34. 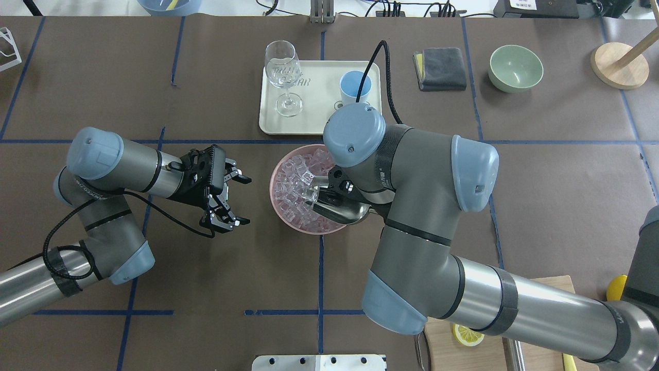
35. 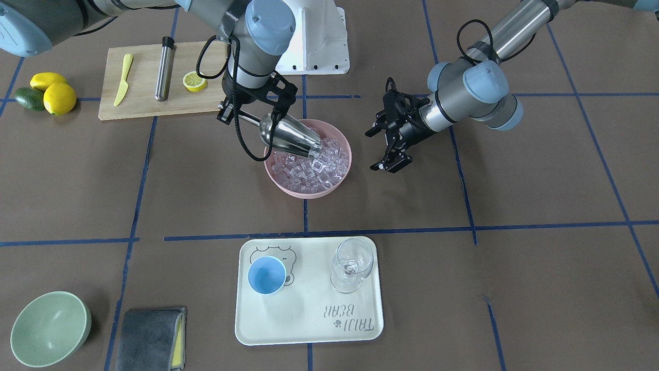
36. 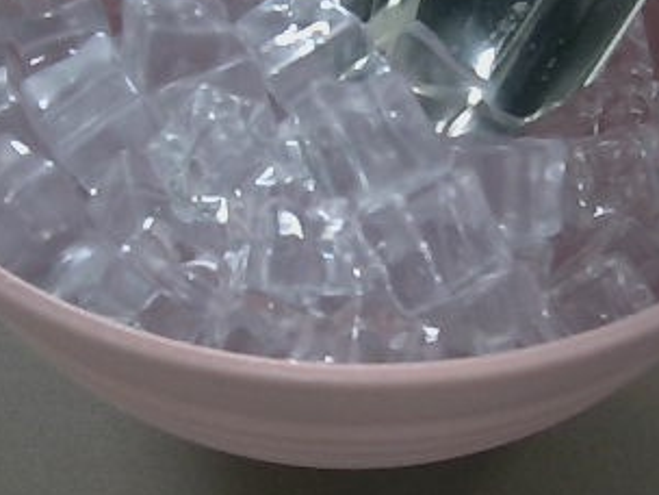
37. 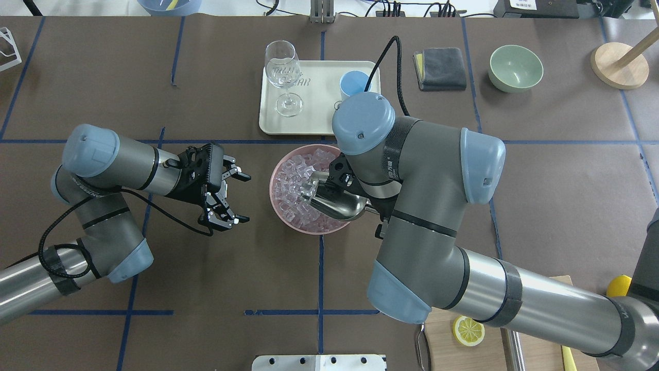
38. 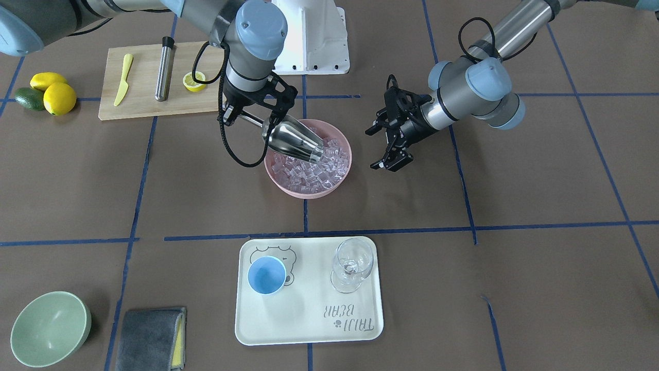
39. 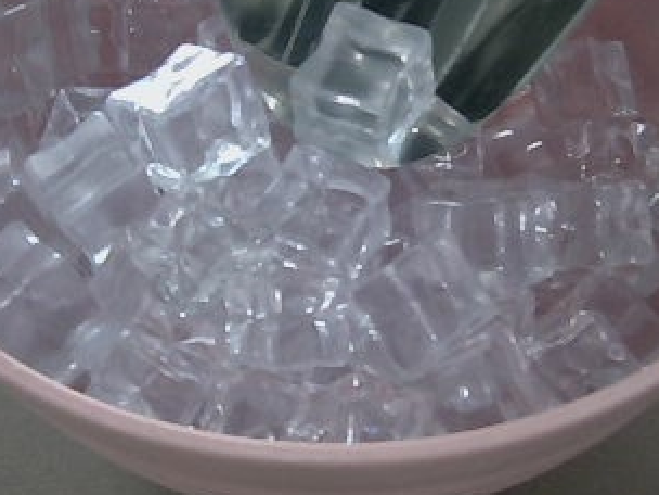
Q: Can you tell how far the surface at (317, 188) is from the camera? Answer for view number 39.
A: 21.1 cm
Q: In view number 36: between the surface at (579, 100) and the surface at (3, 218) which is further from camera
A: The surface at (579, 100)
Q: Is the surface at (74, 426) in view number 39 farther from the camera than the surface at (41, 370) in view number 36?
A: No
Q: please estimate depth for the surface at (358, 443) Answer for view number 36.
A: 16.1 cm
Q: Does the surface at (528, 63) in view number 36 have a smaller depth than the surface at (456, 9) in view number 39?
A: No
